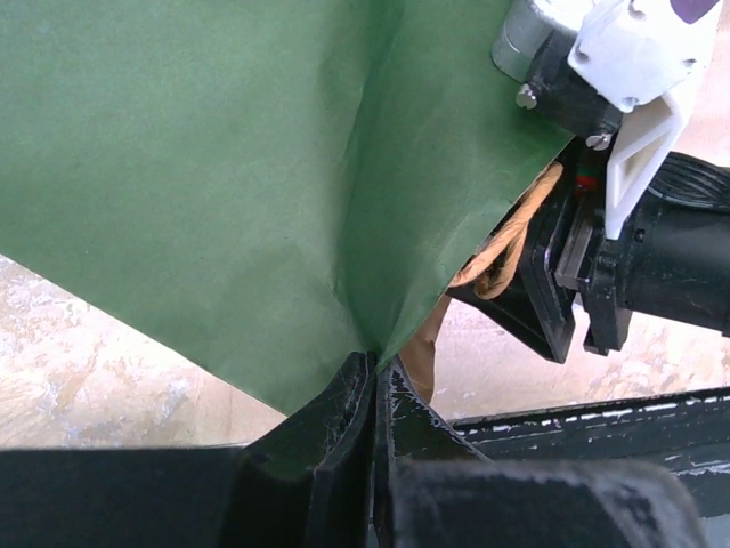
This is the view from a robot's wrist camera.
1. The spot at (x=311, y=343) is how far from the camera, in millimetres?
Maybe 175 millimetres.
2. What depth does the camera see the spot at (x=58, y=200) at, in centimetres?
It's roughly 19.7 centimetres from the lens.
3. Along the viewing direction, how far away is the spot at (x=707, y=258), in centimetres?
It's about 14.7 centimetres away.
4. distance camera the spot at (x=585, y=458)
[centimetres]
The camera is 36.5 centimetres from the spot at (x=585, y=458).
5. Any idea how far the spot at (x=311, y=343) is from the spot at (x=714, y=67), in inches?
13.2 inches
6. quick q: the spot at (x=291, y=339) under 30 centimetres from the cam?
Yes
